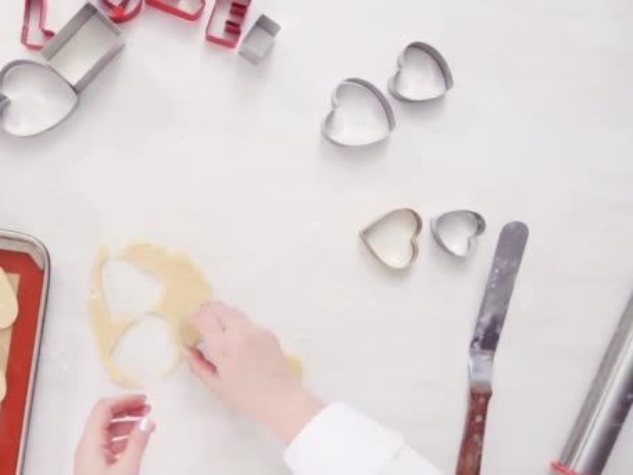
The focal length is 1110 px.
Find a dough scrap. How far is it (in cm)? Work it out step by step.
Position in the image: (167, 307)
Endpoints: (89, 304), (300, 360)
Size in the image = √((300 - 89)² + (360 - 304)²) = 218 px
True size ≈ 20.3 cm
Depth = focal length × true size / size in the image = 1110 × 20.3 / 218 = 103.4 cm
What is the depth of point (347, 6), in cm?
103.7
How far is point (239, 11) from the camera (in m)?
1.016
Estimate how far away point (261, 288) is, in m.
1.031
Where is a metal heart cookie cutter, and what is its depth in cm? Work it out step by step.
Position in the image: (361, 120)
Endpoints: (325, 136), (386, 99)
Size in the image = √((386 - 325)² + (136 - 99)²) = 71 px
True size ≈ 6.7 cm
Depth = focal length × true size / size in the image = 1110 × 6.7 / 71 = 104.7 cm
